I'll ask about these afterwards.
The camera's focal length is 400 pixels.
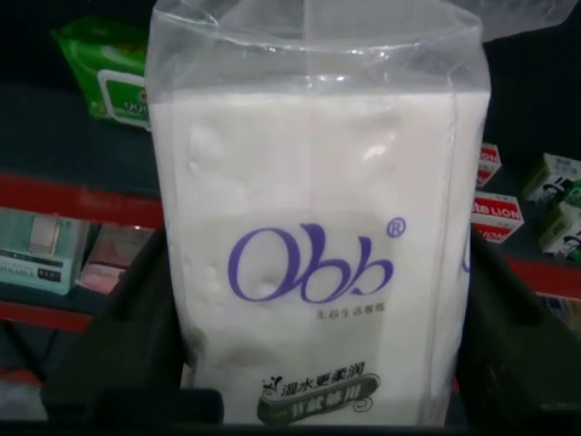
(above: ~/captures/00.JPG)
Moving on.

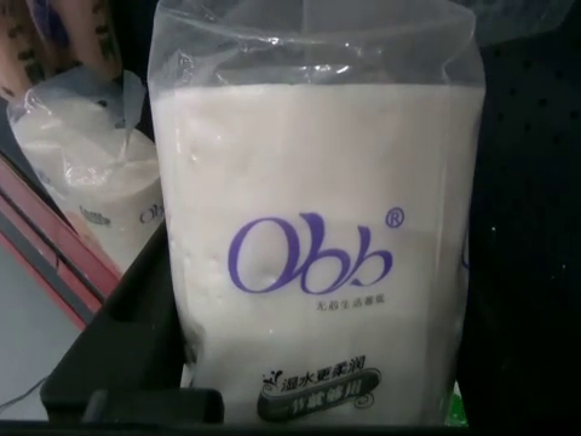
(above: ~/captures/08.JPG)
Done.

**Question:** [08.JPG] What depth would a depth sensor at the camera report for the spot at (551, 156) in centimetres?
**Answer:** 36.5 cm from the camera.

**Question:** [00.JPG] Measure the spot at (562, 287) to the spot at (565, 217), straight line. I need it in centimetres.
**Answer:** About 9.1 cm, straight-line.

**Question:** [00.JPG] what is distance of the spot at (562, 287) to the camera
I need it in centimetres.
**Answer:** Roughly 47.2 cm.

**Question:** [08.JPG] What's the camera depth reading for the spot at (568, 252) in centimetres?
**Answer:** 39.8 cm, roughly.

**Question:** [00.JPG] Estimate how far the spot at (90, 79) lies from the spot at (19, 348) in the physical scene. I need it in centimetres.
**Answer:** Best guess: 89.9 cm.

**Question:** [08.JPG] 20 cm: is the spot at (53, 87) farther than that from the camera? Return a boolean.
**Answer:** true

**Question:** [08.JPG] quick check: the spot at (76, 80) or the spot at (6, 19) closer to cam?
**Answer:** The spot at (76, 80) is nearer.

